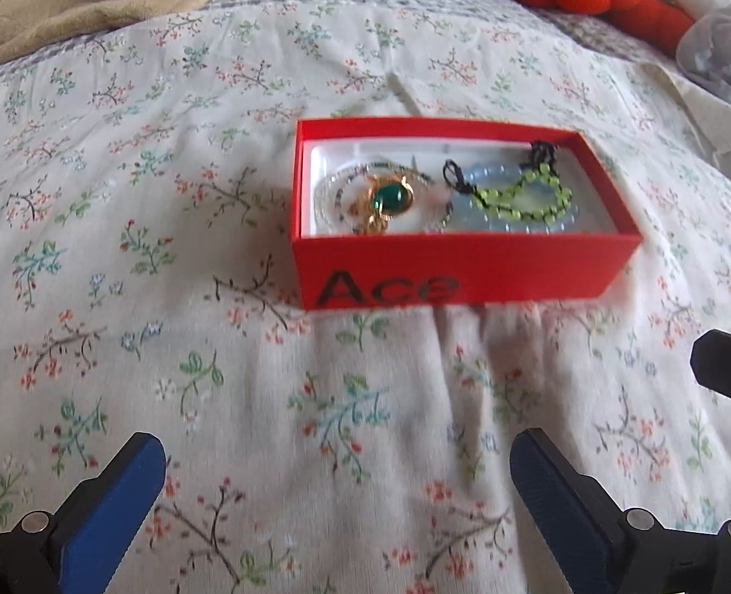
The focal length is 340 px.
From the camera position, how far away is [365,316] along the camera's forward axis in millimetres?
211

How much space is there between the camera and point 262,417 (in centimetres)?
17.4

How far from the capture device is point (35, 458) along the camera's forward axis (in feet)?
0.453

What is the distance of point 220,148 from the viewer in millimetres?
278

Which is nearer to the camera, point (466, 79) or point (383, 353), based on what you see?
point (383, 353)

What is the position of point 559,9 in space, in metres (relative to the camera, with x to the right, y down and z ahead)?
(0.412, -0.598, 0.615)

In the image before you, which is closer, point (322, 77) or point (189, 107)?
point (189, 107)

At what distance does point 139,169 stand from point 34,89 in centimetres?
32.1

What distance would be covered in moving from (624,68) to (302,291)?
0.581m

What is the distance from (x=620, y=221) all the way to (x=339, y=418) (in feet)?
0.601

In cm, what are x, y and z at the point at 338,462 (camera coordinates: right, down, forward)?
(-1.1, 7.2, 16.6)

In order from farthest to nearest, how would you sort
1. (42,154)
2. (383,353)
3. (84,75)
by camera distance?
(84,75)
(42,154)
(383,353)

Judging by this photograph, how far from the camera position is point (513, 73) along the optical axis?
1.321 ft

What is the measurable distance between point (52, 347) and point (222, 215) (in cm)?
13.1

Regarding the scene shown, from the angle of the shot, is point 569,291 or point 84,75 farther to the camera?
point 84,75

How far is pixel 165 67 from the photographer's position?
0.360 m

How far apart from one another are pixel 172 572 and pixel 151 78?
0.460 meters

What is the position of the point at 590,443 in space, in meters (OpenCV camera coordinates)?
(0.111, 0.070, 0.167)

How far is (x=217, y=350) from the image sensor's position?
0.187m

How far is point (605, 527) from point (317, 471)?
0.125 metres

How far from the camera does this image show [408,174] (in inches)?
8.68

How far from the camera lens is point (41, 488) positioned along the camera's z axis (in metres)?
0.131

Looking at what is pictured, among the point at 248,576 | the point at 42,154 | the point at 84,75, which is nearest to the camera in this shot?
the point at 248,576
